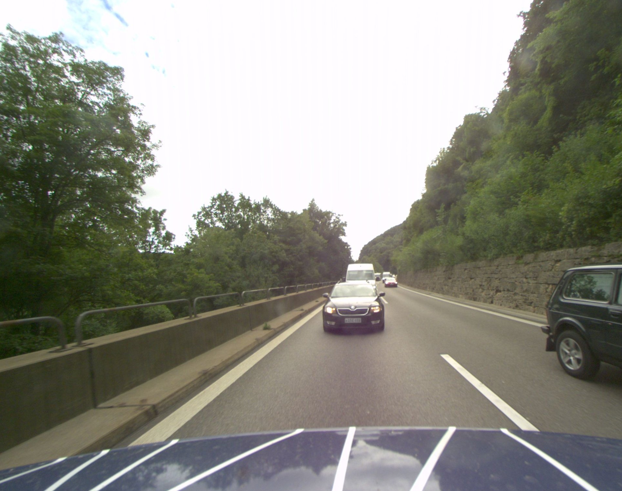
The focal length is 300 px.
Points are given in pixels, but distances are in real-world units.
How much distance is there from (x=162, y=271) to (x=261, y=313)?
14641 mm

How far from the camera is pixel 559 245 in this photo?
915 centimetres

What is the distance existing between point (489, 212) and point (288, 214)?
27.3 meters

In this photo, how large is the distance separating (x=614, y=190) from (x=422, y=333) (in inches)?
242

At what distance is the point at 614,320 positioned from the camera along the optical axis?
311cm

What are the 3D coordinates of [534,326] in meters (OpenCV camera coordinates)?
(3.77, 1.34, 4.36)

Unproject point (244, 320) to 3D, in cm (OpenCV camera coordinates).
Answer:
(-174, 204, 817)

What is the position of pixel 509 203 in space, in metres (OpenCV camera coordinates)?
(10.38, -2.25, 14.38)

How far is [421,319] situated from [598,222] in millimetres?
6132

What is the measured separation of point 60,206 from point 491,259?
17.0m

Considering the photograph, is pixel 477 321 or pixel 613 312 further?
pixel 477 321

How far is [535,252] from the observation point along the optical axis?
10832 millimetres

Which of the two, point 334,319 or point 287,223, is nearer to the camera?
point 334,319

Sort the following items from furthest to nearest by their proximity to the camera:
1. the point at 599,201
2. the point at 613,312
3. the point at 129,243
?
the point at 129,243, the point at 599,201, the point at 613,312

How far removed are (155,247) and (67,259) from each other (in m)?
11.7

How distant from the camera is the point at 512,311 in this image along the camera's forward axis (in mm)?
5151

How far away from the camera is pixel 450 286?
19.7 metres

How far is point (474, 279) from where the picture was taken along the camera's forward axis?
51.4ft

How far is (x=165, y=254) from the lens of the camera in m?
24.6

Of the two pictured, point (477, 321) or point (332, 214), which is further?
point (332, 214)

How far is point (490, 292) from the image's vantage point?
13208 mm

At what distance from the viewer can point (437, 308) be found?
13.5m

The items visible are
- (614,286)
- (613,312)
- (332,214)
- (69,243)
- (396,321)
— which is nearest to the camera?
(613,312)
